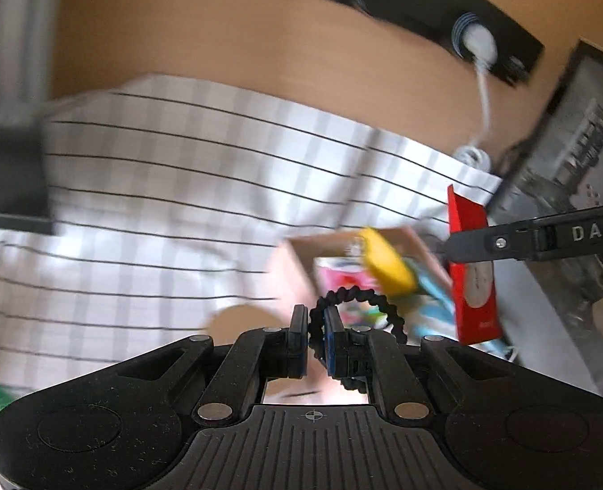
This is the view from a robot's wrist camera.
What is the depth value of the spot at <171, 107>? approx. 0.337 meters
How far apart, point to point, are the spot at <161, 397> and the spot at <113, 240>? approx. 0.309 meters
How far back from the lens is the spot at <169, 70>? approx. 0.325 meters
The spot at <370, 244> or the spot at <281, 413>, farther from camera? the spot at <370, 244>
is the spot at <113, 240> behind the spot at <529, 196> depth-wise no
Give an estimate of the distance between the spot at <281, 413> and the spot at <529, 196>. approx. 0.471 meters
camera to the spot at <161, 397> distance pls approx. 0.064 meters
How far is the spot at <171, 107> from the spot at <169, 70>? approx. 0.045 meters
